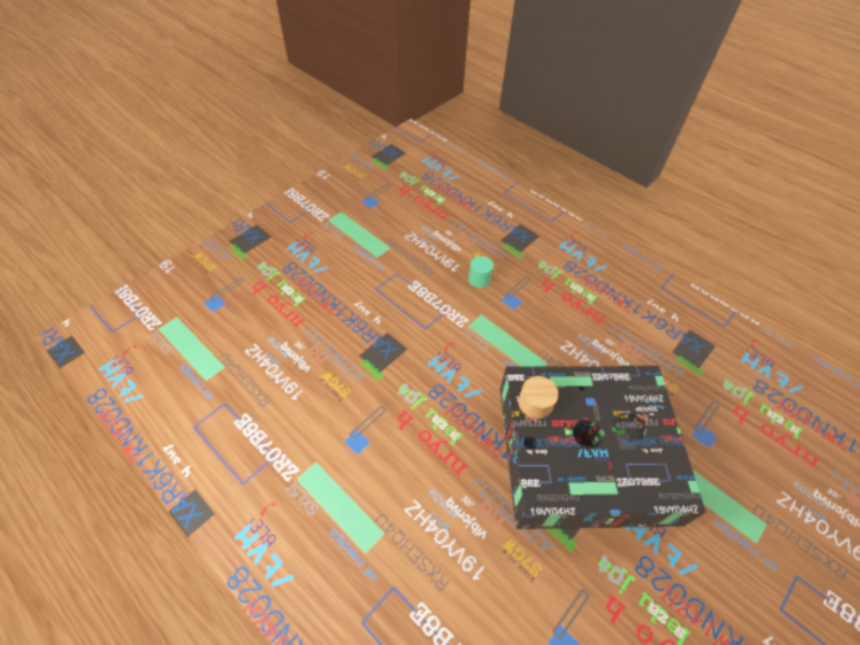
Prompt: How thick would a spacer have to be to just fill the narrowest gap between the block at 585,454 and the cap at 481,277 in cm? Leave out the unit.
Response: 16.3

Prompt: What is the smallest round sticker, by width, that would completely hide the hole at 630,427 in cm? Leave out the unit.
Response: 3.5

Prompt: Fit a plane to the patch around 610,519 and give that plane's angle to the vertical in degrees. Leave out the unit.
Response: 1

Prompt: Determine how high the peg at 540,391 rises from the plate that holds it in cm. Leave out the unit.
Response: 2.6

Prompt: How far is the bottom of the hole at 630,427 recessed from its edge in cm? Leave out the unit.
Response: 0.7

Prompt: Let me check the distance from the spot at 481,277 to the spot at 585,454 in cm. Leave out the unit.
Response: 28.6

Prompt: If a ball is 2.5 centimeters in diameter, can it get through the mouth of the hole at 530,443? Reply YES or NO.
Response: NO

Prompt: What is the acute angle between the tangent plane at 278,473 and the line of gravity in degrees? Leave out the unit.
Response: 90

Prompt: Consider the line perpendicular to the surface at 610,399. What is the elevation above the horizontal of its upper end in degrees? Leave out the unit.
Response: 90

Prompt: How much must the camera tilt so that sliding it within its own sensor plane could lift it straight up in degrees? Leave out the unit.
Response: 54

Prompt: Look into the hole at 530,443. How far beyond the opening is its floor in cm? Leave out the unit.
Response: 1.3

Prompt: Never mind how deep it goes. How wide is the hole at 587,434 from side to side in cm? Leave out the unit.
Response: 3.3

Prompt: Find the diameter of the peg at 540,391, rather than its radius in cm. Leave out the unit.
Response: 3.8

